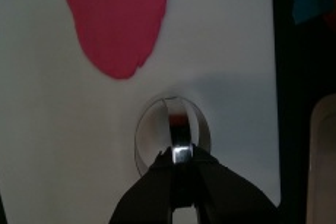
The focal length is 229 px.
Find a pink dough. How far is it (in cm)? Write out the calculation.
Location: (117, 11)
Endpoints: (72, 11), (164, 11)
Size in pixels = 164 - 72 = 92 px
Real size ≈ 8.3 cm
Distance = focal length * real size / size in pixels = 229 * 8.3 / 92 = 20.7 cm
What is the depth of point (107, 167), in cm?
23.1
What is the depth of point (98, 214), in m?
0.240
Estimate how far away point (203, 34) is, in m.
0.214
